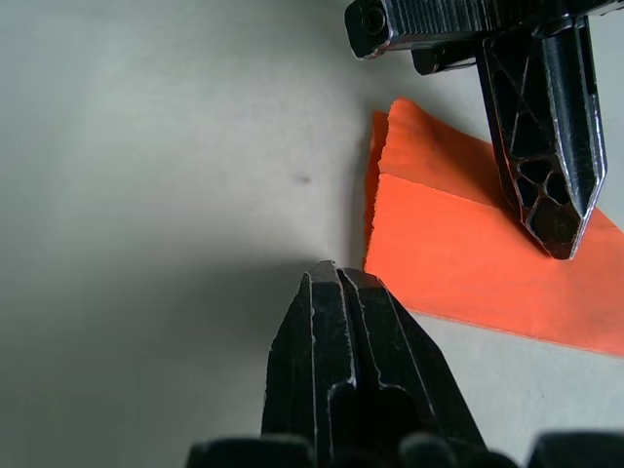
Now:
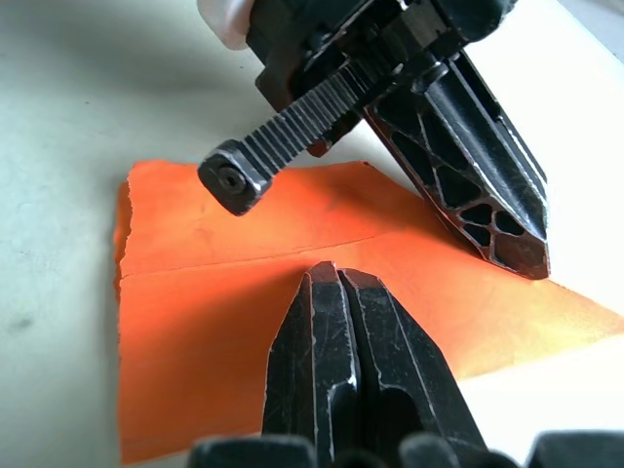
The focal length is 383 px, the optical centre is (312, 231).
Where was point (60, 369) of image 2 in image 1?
[327, 224]
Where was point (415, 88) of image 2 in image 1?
moved
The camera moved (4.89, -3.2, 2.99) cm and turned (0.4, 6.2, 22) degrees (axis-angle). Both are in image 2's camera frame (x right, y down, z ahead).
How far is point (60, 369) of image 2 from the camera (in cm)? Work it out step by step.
Same point in image 1: (327, 224)
Lens distortion: small
With the camera's turn undone = (327, 224) rotated by (-0.4, -6.2, -22) degrees = (283, 229)
Shift in x = 283 - 60 = 223 px
Pixels from centre = 283 - 312 = -29 px
Depth = (focal length · move right - pixels from centre · move ahead) / shift = (383 · 4.89 - (-29) · 2.99) / 223 = (1872.87 - (-86.71)) / 223 = 1959.58 / 223 = 8.8 cm
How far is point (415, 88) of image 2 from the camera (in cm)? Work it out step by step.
Same point in image 1: it moved, so can't triangulate
Estimated depth ≈ 9.5 cm
